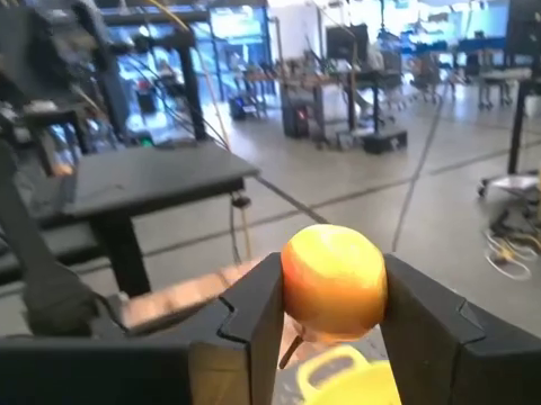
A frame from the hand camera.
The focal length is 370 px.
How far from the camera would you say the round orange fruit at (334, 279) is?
around 87 mm
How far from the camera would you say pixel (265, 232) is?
around 2913 mm
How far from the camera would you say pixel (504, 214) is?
around 2514 mm
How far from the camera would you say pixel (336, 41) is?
around 4395 mm
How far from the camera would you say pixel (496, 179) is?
around 2929 mm
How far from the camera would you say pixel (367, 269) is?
around 90 mm
